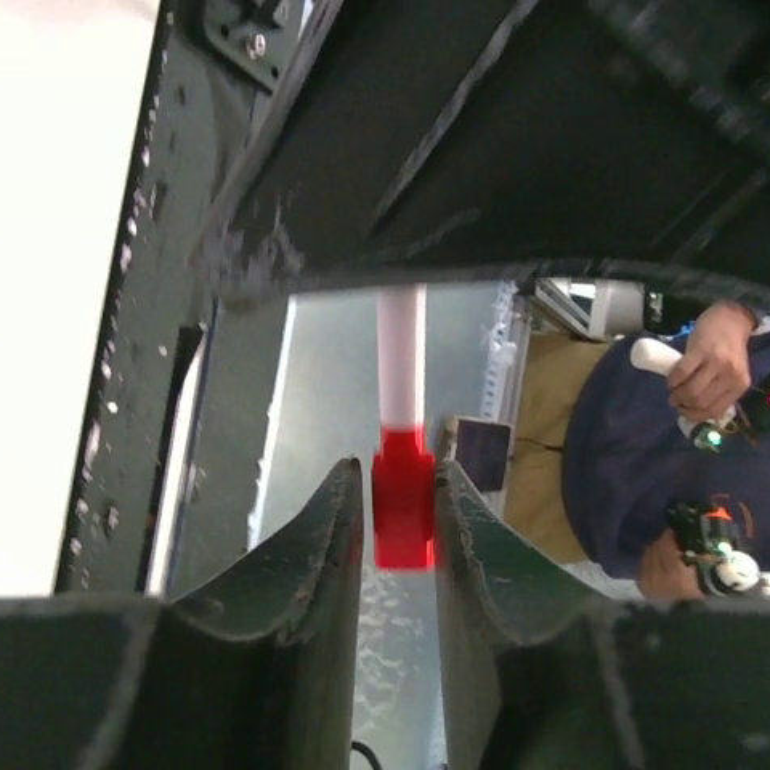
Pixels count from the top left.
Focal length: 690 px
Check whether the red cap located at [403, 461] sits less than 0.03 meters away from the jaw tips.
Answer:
Yes
